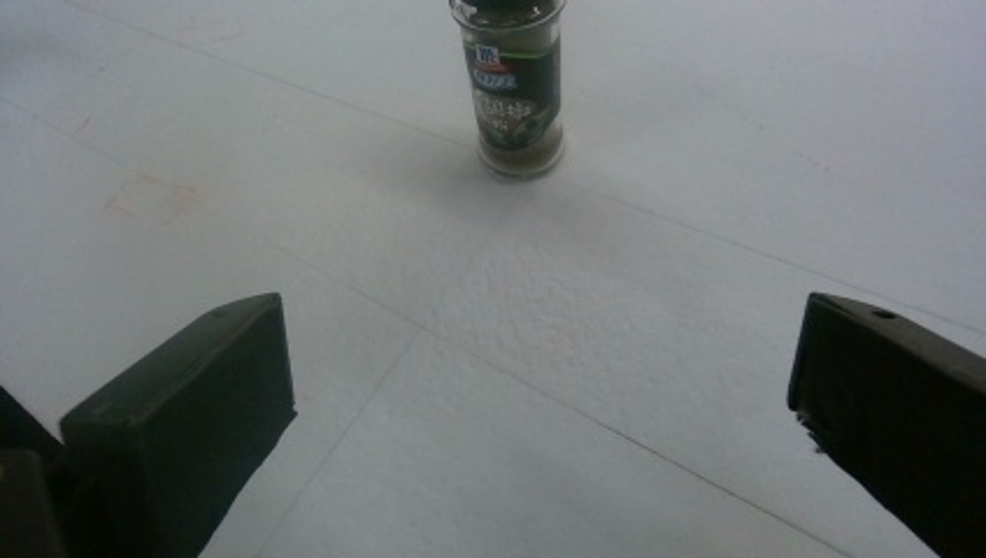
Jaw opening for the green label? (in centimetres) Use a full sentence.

The real width of the green label is roughly 3.5 centimeters.

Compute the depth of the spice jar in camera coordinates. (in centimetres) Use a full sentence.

From the lens, the spice jar is about 17.6 centimeters away.

